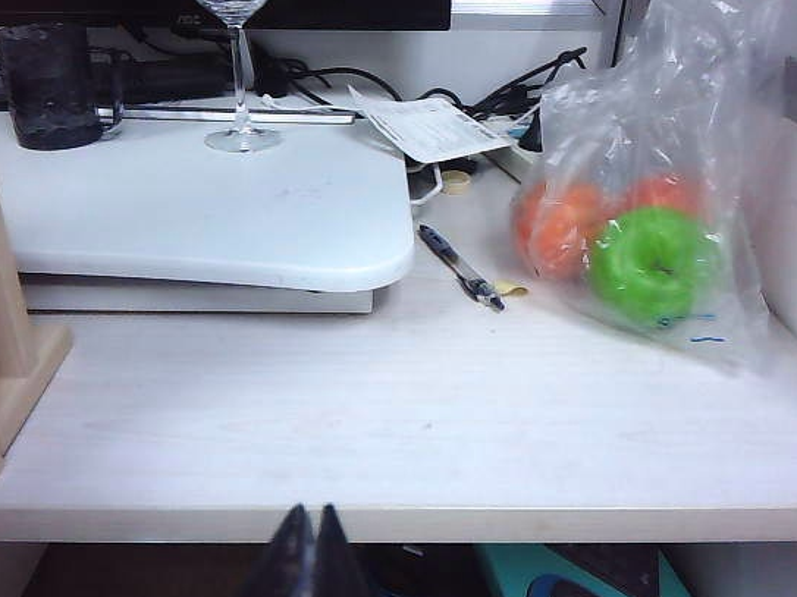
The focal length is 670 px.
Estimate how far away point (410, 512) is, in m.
0.328
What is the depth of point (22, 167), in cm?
57.2
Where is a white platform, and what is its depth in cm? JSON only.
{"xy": [311, 211], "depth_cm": 49.9}
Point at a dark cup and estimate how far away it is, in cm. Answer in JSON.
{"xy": [43, 60], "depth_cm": 57.6}
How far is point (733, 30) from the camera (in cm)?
40.3
